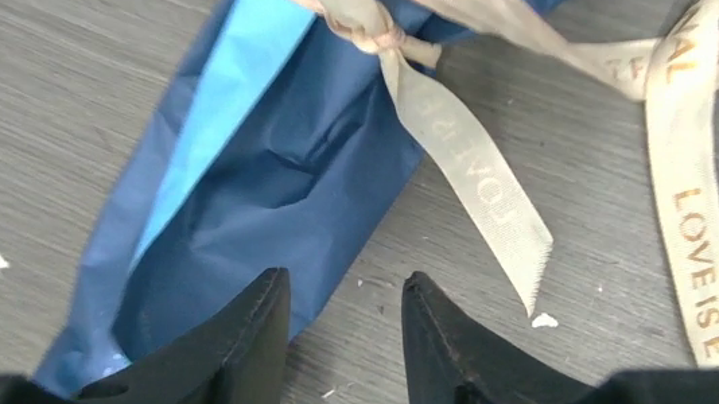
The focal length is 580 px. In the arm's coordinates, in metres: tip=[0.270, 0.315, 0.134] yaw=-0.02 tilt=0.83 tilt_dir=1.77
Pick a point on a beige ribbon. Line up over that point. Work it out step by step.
Beige ribbon: pixel (668, 72)
Going straight down, the gripper lands at: (405, 236)
Error right in the picture ≈ 0.105 m
Error up in the picture ≈ 0.067 m
Picture right, in the arm's axes = (cos(yaw), sin(yaw)) = (cos(-0.02), sin(-0.02)) = (1.000, -0.020)
Picture up, in the arm's axes = (-sin(yaw), cos(yaw)) = (0.020, 1.000)
Move = error right · picture right + error up · picture up = 0.105 · (1.000, -0.020) + 0.067 · (0.020, 1.000) = (0.106, 0.065) m
Goal = tip + move = (0.270, 0.315) + (0.106, 0.065) = (0.376, 0.380) m
Distance to move = √(0.106² + 0.065²) = 0.124 m
Lined up already (within 0.02 m)? 0.124 ≥ 0.02, so no
